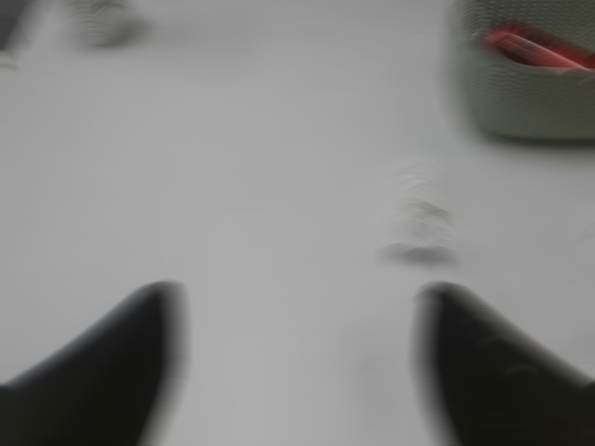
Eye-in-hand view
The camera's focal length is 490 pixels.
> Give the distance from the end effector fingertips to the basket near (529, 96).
around 408 mm
